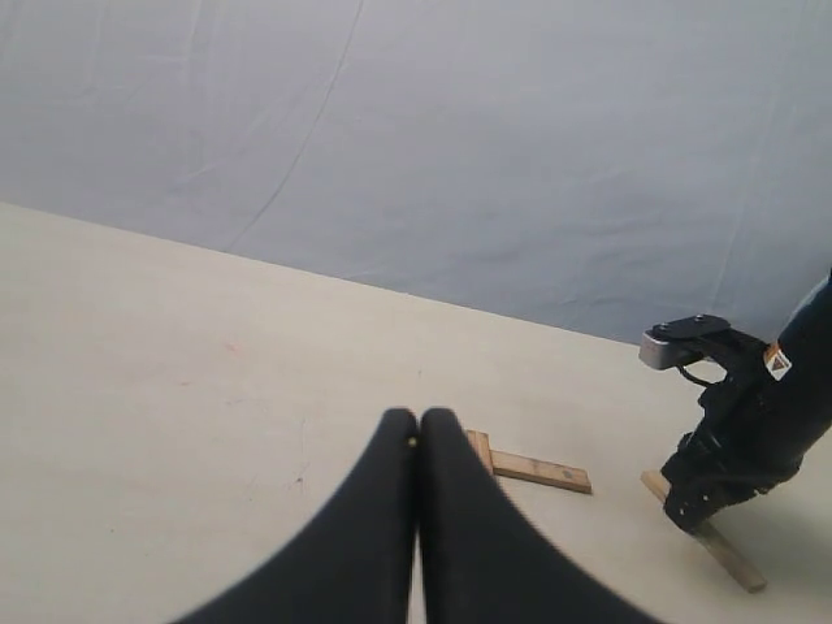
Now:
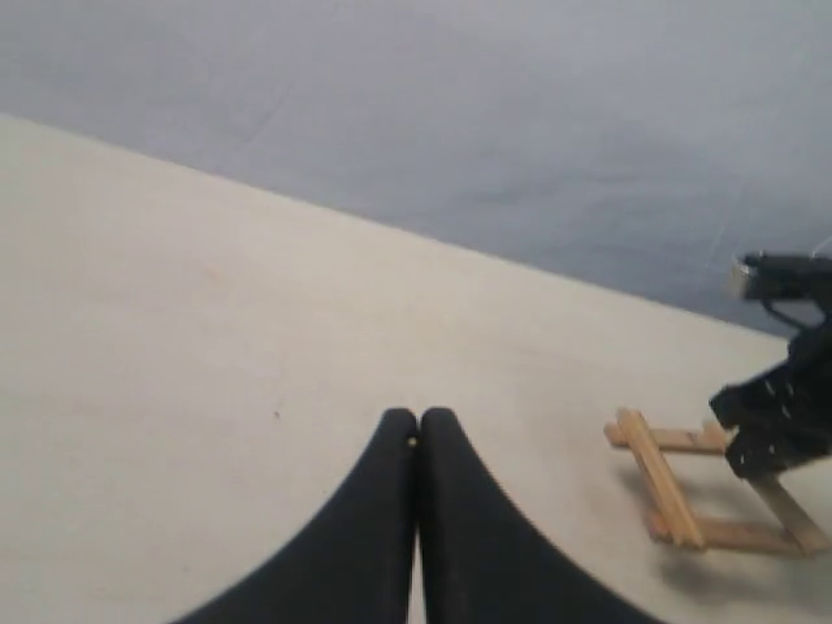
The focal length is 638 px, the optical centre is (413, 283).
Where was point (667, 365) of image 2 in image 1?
[678, 411]
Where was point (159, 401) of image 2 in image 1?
[188, 471]
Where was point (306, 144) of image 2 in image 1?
[313, 221]
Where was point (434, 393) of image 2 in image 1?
hidden
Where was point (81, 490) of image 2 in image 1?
[120, 560]
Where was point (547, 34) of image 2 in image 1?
[533, 105]
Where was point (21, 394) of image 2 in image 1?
[60, 472]
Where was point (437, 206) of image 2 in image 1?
[441, 269]
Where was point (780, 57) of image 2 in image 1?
[756, 110]
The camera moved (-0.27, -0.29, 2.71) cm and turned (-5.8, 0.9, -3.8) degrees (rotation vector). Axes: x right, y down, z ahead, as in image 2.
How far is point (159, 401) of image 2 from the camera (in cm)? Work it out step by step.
In image 1: (188, 471)
Lens distortion: small
Corrected for the turn = (188, 471) rotated by (5.8, -0.9, 3.8) degrees = (172, 388)
Disparity in x = 172 − 159 = 13 px
Pixels from centre = 172 − 413 = -241 px
Depth = (focal length × move right − pixels from centre × move ahead) / disparity = (638 × (-0.27) − (-241) × 2.71) / 13 = (-172.26 − (-653.11)) / 13 = 480.85 / 13 = 37.0 cm
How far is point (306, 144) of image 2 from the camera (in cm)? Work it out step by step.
In image 1: (313, 221)
Lens distortion: small
Corrected for the turn = (313, 221) rotated by (5.8, -0.9, 3.8) degrees = (308, 148)
Disparity in y = 148 − 144 = 4 px, too small to triangulate
Depth ≈ 76.3 cm
